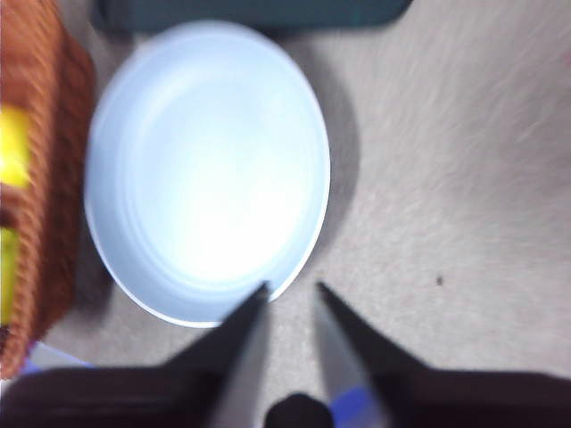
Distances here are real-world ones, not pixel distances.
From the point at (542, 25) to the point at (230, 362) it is 229 millimetres.
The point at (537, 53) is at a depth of 209 millimetres.
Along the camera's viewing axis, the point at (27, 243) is 281 millimetres out.
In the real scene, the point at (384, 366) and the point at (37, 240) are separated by 284 millimetres, point to point.
